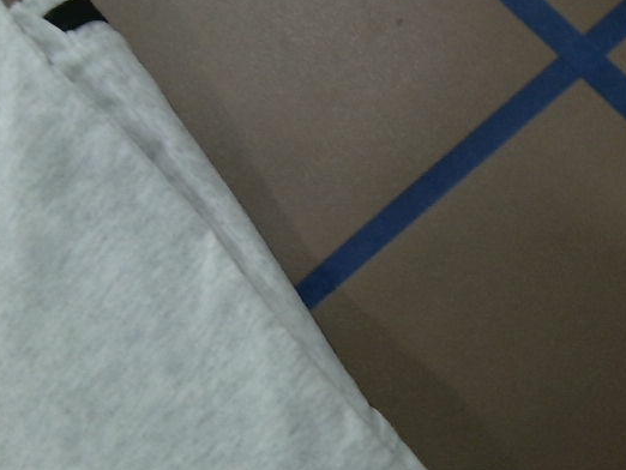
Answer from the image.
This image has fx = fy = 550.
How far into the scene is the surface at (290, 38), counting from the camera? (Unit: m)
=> 0.203
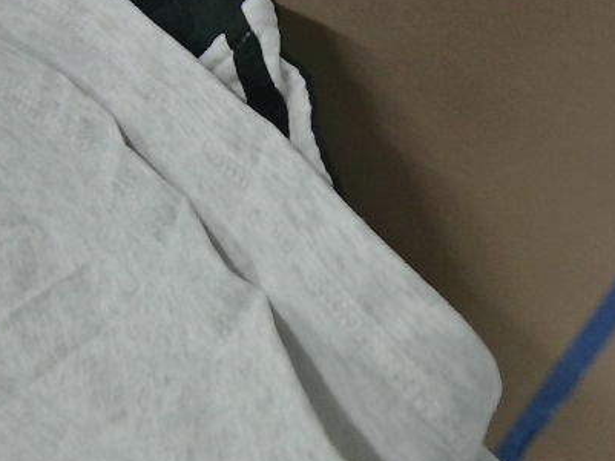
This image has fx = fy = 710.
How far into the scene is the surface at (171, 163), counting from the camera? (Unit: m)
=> 0.210
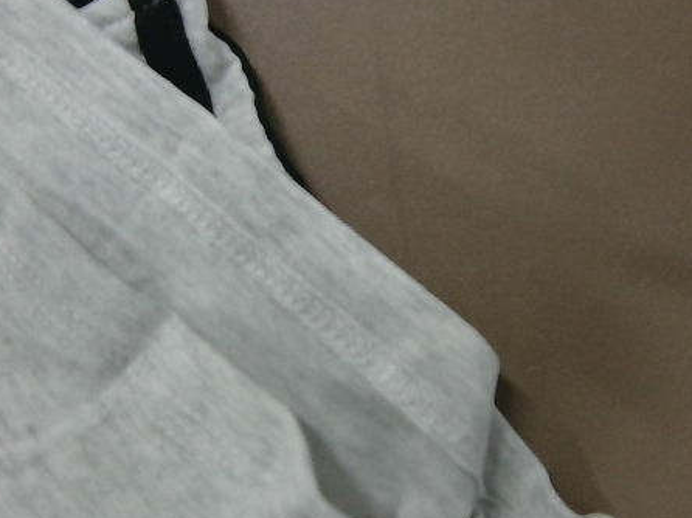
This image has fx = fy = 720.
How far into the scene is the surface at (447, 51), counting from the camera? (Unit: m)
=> 0.155
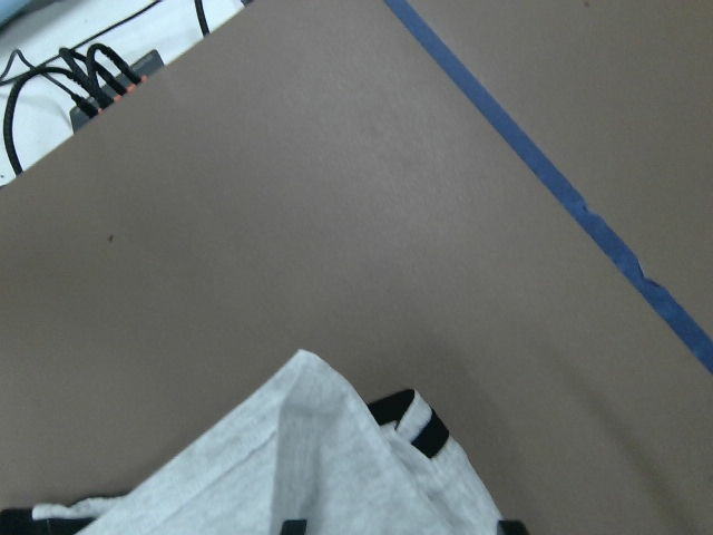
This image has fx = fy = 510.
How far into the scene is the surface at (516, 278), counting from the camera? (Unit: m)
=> 0.246
